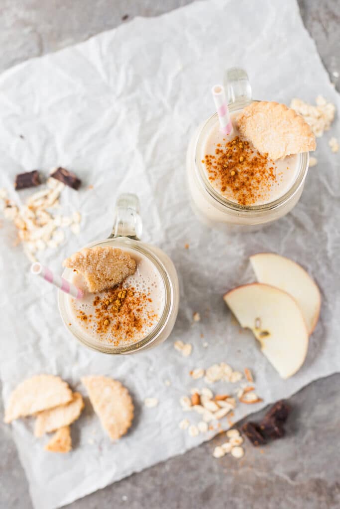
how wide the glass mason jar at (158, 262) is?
Approximately 10.1 centimeters
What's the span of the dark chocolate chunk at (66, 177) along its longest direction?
Approximately 2.2 centimeters
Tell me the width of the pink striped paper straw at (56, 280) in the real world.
Approximately 0.6 centimeters
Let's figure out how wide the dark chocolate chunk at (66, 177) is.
Approximately 1.0 centimeters
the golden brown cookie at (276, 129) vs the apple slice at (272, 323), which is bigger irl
The apple slice
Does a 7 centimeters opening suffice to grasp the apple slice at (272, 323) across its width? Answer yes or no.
Yes
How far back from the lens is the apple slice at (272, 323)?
Approximately 50.9 centimeters
